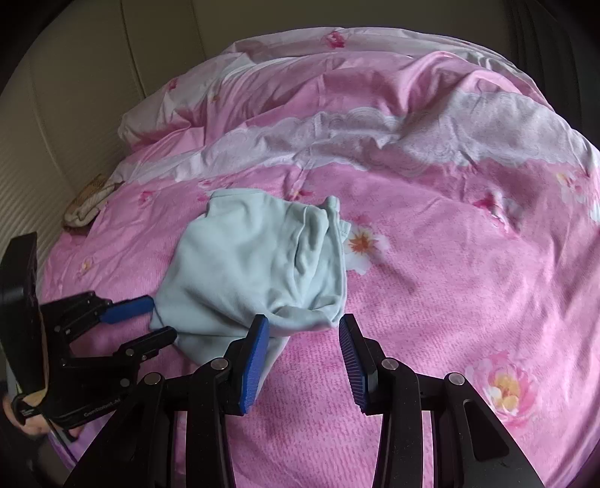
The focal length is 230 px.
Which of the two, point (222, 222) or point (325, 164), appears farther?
point (325, 164)

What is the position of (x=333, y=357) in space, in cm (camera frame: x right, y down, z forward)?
(2.1, 7.0, 15.2)

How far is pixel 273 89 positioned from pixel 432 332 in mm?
530

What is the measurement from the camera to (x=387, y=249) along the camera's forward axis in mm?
205

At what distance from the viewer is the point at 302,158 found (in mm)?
352

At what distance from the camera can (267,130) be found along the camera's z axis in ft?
1.27

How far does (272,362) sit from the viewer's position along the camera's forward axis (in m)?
0.15

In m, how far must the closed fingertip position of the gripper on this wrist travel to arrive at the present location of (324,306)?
0.04

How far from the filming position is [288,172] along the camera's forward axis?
1.090 feet

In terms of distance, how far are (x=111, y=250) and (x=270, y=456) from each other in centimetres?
39.2

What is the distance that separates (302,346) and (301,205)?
0.471 feet

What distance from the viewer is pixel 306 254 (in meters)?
0.20

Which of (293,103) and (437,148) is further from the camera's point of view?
(293,103)

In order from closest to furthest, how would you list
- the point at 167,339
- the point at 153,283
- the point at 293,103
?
the point at 167,339 → the point at 153,283 → the point at 293,103

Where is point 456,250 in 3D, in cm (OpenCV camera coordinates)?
(14.4, -0.8, 18.3)

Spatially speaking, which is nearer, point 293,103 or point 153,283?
point 153,283

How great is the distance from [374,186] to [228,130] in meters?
0.45

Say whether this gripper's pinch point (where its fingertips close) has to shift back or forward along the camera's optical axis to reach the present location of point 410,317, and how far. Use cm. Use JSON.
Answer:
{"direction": "forward", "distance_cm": 3.7}

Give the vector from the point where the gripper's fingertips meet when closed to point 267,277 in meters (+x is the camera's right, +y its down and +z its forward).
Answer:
(-0.030, -0.021, 0.060)

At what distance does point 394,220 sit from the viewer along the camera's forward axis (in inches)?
8.58

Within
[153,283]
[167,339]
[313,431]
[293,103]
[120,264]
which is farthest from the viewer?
[293,103]

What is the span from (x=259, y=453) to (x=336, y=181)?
0.982 ft

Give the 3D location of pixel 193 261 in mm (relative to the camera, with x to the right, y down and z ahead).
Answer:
(-97, 3, 189)

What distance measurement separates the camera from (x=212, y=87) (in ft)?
1.60

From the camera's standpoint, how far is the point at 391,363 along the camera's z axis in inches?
2.93

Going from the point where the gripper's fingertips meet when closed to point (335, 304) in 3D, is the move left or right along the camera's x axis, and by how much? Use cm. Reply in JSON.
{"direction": "right", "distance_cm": 2.3}

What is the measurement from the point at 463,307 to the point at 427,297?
0.04 metres
